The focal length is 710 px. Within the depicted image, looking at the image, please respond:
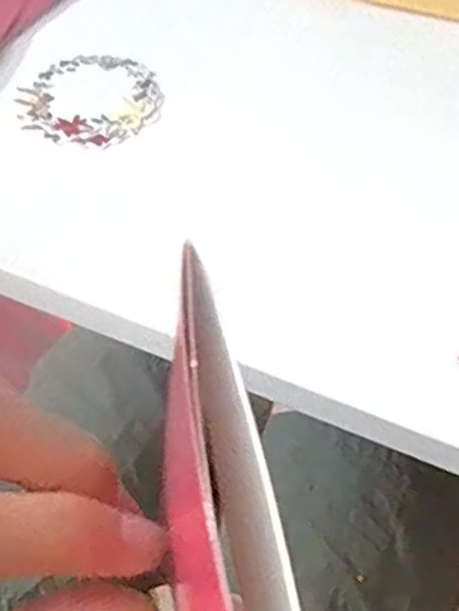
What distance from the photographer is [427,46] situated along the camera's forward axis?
16.44 inches

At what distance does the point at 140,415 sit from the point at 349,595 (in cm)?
13.4

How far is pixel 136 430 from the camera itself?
35.6 cm

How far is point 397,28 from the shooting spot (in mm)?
428

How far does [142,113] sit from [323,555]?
23.7 cm

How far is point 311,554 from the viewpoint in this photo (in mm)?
315

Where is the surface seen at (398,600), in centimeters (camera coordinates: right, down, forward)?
(7.7, 13.5, 31.1)

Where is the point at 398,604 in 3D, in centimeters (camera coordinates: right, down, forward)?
(7.7, 13.7, 31.1)

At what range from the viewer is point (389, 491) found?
0.331 metres

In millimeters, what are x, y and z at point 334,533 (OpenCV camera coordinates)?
(48, 106, 319)

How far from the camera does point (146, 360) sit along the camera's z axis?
0.367m

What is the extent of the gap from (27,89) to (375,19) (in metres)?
0.200

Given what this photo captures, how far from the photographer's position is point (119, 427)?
35.2 cm

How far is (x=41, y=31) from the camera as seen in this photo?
42.2cm

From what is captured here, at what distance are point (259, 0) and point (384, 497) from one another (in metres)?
0.293

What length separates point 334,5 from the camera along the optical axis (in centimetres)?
44.0

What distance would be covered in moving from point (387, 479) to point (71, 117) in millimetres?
240
